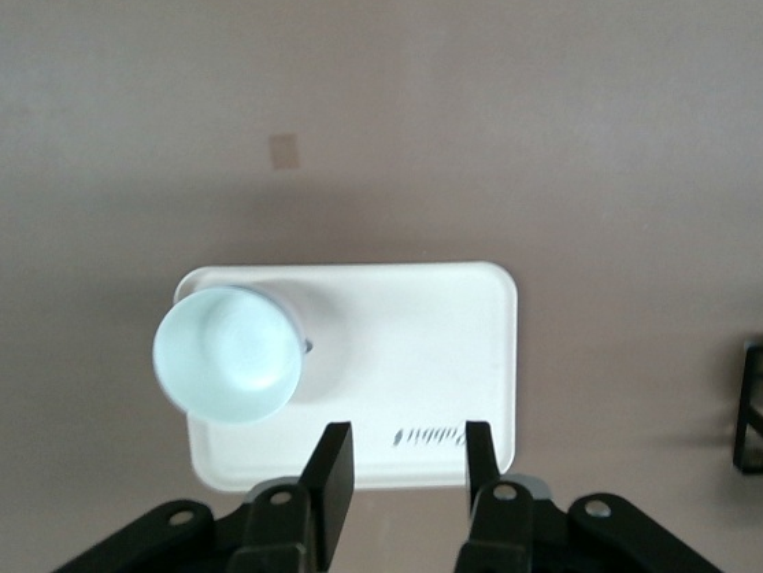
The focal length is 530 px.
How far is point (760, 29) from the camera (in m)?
0.450
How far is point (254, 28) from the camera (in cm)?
43.7
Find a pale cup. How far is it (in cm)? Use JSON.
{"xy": [229, 354], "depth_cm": 47.4}
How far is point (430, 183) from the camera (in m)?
0.466
